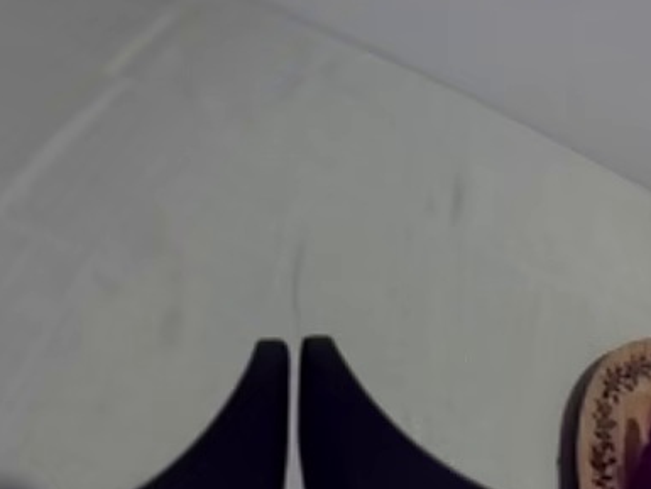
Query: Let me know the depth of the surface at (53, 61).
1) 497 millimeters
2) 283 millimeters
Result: 1
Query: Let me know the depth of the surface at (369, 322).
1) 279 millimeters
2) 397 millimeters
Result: 2
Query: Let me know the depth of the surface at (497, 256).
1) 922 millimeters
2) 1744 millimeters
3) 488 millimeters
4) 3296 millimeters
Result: 3
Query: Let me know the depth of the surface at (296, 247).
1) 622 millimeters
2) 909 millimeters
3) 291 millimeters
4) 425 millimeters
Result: 4
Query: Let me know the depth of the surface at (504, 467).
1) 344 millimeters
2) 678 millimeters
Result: 1
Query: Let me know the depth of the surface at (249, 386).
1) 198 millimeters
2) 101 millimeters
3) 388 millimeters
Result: 2
